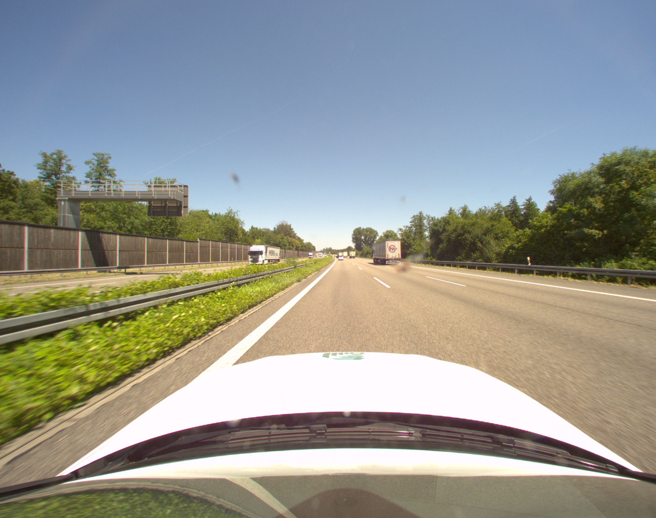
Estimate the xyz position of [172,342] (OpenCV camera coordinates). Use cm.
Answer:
(-250, 133, 434)

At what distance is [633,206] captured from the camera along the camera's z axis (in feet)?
49.3

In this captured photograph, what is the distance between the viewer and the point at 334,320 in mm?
6345

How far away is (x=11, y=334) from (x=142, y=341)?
1361 millimetres

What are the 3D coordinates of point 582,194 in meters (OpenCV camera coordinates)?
(18.62, -4.67, 18.00)

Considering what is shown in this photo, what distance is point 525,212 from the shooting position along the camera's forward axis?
56.9 metres

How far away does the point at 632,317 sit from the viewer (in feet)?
18.8

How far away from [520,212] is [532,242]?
1694 inches

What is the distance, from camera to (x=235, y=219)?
61157 millimetres

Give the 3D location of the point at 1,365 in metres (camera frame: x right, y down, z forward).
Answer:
(-3.53, 1.14, 3.00)

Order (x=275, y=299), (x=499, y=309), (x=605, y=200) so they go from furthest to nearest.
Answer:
(x=605, y=200) > (x=275, y=299) > (x=499, y=309)

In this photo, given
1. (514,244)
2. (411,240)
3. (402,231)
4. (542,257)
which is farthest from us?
(402,231)

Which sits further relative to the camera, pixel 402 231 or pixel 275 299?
pixel 402 231

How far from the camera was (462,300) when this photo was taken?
8.54 meters

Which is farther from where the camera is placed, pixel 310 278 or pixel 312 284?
pixel 310 278

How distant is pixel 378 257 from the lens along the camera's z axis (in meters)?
49.8

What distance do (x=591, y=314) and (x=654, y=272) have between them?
28.4 ft

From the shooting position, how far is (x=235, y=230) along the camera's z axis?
2495 inches

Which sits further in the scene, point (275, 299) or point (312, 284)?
point (312, 284)

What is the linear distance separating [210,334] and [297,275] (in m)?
11.3

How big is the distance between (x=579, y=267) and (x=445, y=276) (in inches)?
322

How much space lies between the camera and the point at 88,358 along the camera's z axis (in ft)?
11.0

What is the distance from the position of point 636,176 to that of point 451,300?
17513mm
